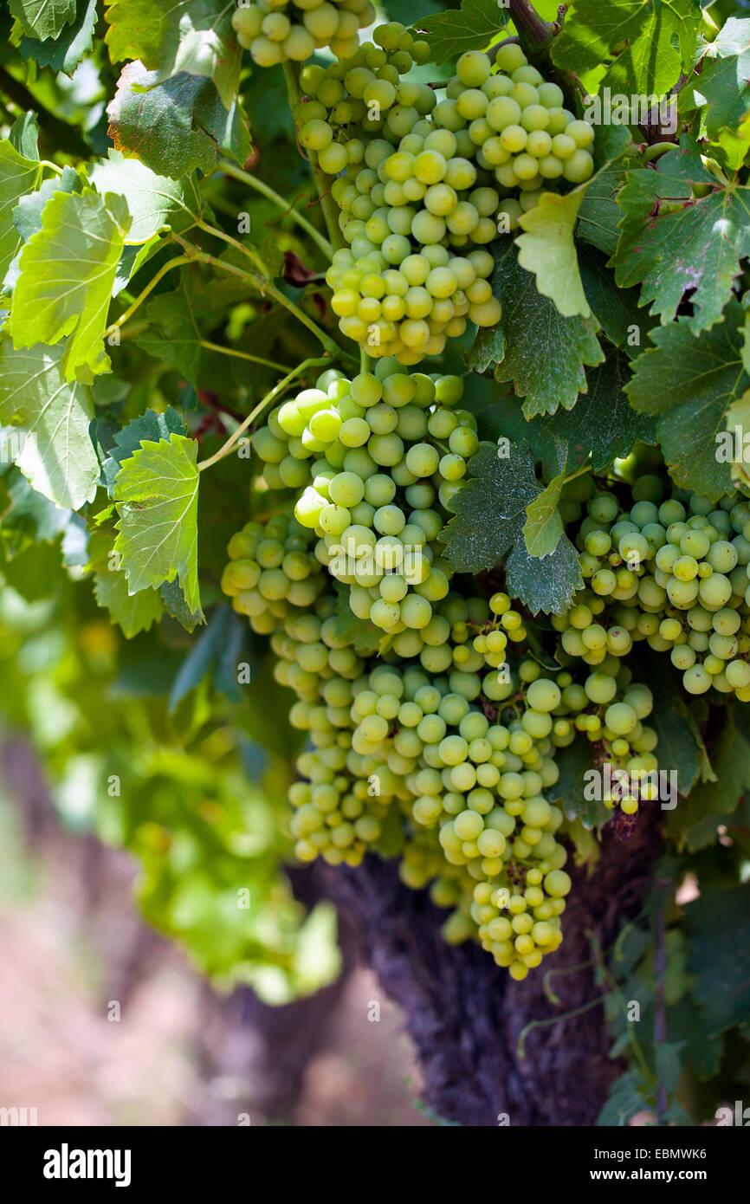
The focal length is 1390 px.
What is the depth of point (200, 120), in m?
0.585
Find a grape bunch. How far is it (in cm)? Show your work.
Location: (434, 669)
Opposite edges: (308, 389), (539, 962)
Apparent size = √((539 − 308)² + (962 − 389)²) = 618 px
Physical size ≈ 28.2 cm
Depth = focal length × physical size / apparent size = 1390 × 28.2 / 618 = 63.4 cm
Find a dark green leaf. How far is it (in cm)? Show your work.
Location: (533, 336)
Opposite edges: (499, 240), (566, 408)
Apparent size = √((566 − 499)² + (408 − 240)²) = 181 px
Physical size ≈ 7.7 cm
Depth = focal length × physical size / apparent size = 1390 × 7.7 / 181 = 59.1 cm
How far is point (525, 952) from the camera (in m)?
0.626
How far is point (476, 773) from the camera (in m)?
0.623
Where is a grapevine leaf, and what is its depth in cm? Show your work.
Location: (70, 280)
Opposite edges: (65, 376), (87, 193)
Apparent size = √((87 − 65)² + (376 − 193)²) = 184 px
Physical size ≈ 7.7 cm
Depth = focal length × physical size / apparent size = 1390 × 7.7 / 184 = 58.2 cm
